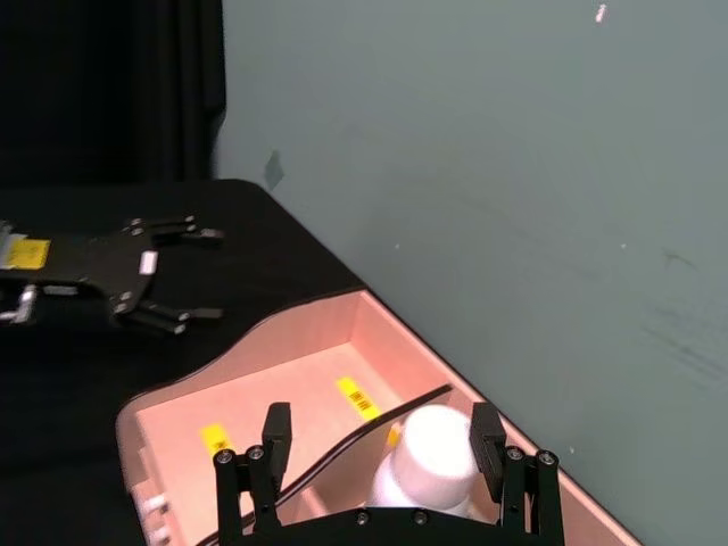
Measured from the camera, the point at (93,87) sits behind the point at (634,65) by 18.7 inches.
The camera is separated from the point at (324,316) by 13.8 inches.
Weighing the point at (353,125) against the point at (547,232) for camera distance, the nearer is the point at (547,232).
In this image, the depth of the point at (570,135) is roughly 14.6 inches.
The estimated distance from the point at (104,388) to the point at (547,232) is 16.6 inches.
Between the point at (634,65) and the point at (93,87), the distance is 33.4 inches.
